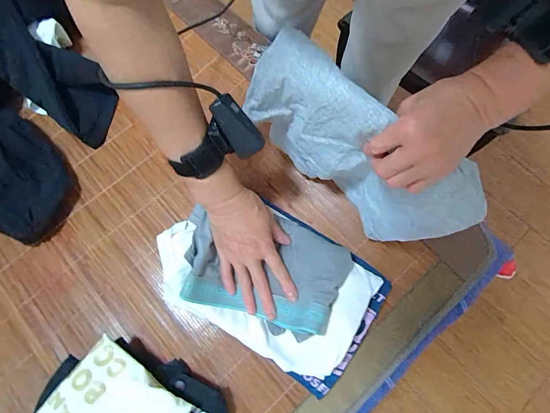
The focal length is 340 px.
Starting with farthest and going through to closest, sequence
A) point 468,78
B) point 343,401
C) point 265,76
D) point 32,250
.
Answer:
point 32,250 > point 343,401 > point 265,76 > point 468,78

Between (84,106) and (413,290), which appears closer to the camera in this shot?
(413,290)

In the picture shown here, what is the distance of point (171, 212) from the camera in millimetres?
550

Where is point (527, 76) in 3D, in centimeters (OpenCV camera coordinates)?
(21.9, -11.3, 29.4)

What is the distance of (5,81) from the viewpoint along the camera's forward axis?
57.2cm

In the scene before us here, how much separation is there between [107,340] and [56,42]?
51.2cm

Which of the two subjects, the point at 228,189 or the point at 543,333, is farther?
the point at 543,333

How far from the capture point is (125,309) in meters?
0.504

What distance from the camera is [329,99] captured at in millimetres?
340

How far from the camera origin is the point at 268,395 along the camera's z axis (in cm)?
46.7

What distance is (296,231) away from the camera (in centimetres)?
49.4

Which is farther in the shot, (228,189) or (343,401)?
(343,401)

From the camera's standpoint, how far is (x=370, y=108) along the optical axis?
0.333 metres

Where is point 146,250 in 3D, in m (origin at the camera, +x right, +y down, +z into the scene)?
(-0.201, 0.068, 0.531)

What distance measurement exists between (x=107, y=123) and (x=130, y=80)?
33.0cm

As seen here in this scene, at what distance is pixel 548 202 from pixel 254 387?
1104mm

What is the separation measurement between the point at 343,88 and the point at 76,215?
0.461 m

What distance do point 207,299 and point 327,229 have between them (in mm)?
209

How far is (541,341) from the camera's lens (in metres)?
0.967

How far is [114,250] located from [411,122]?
1.498ft

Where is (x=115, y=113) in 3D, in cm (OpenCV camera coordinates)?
(-28.5, -16.6, 60.7)

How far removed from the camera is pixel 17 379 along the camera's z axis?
1.586 feet

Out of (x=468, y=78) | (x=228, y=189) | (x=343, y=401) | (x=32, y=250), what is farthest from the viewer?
(x=32, y=250)
